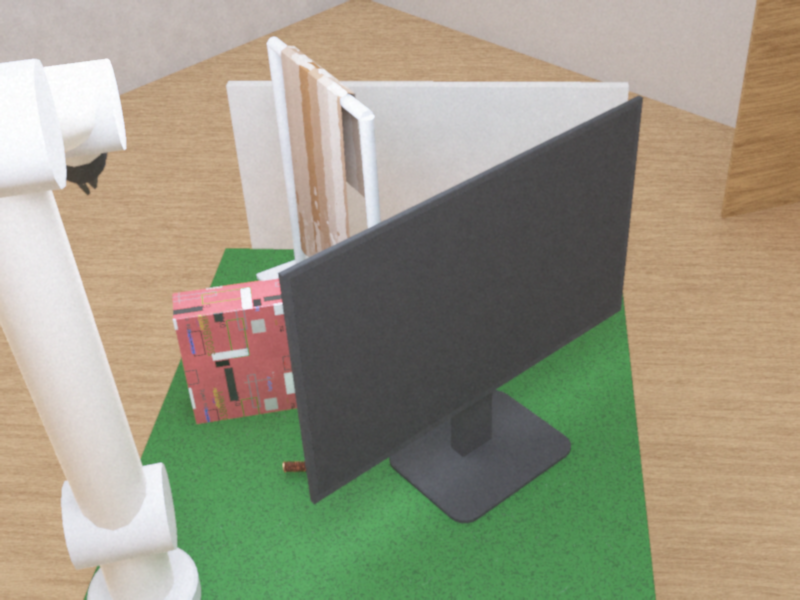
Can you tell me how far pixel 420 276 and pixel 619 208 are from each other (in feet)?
1.172

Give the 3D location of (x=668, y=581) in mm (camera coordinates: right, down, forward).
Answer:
(571, 599, 2244)

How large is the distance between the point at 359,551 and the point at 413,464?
0.519ft

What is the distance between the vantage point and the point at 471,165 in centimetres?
199.9

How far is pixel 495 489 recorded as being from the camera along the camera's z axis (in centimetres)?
142.4

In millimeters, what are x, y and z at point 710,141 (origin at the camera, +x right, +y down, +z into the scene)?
(1092, -557, 3707)

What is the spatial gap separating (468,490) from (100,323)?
1.888m

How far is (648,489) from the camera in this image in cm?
245.0

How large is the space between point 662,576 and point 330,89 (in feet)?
4.463

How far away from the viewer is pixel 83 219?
11.450 feet

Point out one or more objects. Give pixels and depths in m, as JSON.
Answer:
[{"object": "box", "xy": [234, 350], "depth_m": 1.495}]

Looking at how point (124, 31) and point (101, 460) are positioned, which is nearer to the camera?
point (101, 460)

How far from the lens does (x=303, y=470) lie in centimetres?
146.2

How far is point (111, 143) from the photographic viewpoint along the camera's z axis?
1165 millimetres

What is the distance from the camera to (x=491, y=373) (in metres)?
1.405

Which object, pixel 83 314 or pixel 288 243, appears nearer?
pixel 83 314

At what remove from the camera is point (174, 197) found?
357.4 centimetres

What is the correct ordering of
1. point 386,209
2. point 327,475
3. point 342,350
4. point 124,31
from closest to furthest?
point 342,350, point 327,475, point 386,209, point 124,31
